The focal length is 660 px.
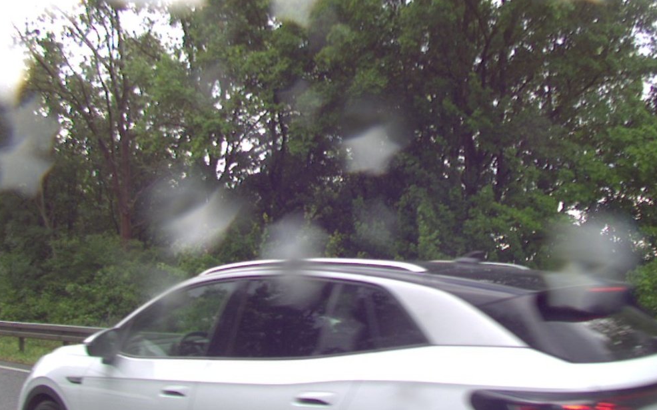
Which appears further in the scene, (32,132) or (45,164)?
(32,132)

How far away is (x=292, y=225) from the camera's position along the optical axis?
16.5 m

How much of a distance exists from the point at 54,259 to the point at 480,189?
50.0ft

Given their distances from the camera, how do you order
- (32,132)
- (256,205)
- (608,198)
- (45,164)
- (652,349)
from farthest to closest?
(32,132), (45,164), (256,205), (608,198), (652,349)

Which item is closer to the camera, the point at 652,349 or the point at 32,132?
the point at 652,349

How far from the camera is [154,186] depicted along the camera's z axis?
25.4m

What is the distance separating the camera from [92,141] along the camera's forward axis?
933 inches

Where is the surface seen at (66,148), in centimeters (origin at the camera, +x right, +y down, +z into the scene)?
(-931, -193, 2424)

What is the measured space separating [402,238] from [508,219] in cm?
227

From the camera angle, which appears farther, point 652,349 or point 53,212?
point 53,212

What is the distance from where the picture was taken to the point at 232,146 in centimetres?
1402

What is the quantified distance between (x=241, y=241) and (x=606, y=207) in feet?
25.7

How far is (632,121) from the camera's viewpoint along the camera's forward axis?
1132 centimetres

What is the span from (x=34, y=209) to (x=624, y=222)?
788 inches

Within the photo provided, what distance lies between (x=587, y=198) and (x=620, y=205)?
1.08 meters

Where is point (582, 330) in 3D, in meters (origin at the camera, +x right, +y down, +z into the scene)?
(0.93, 0.44, 2.37)

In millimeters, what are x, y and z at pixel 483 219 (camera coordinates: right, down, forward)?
(2709, 262, 11577)

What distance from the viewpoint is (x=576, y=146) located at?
11.7 meters

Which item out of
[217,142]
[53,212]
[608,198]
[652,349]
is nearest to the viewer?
[652,349]

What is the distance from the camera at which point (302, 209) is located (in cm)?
1603

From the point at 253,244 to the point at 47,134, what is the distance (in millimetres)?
14266

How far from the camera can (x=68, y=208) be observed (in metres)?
26.3

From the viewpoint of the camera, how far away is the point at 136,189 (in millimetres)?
24325
